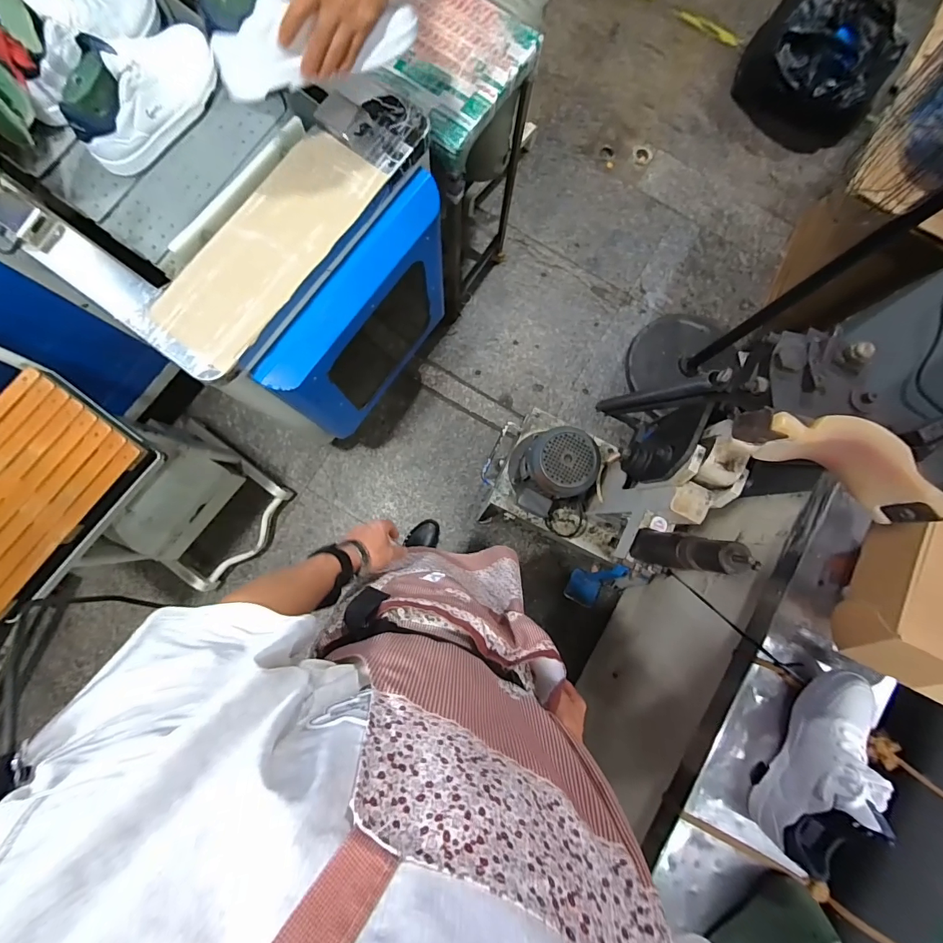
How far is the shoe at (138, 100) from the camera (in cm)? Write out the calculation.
Opposite edges: (60, 99), (211, 98)
True size across the line of sight ≈ 24.7 cm
Size in the image = sqrt((211 - 60)^2 + (99 - 98)^2) = 151 px
Focal length ≈ 420 px
Depth = focal length * true size / size in the image = 420 * 24.7 / 151 = 68.7 cm
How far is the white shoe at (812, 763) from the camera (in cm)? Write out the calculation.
Opposite edges: (822, 673), (822, 881)
True size across the line of sight ≈ 31.4 cm
Size in the image = 881 - 673 = 208 px
Depth = focal length * true size / size in the image = 420 * 31.4 / 208 = 63.4 cm
